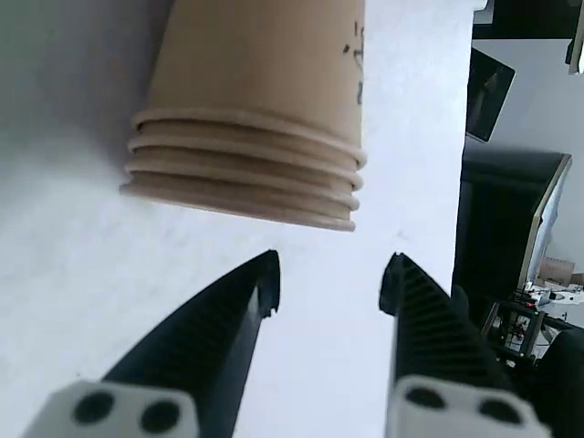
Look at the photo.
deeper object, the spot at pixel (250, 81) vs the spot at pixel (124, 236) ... The spot at pixel (124, 236)
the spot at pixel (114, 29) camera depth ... 14.2 centimetres
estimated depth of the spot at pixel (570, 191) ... 197.7 centimetres
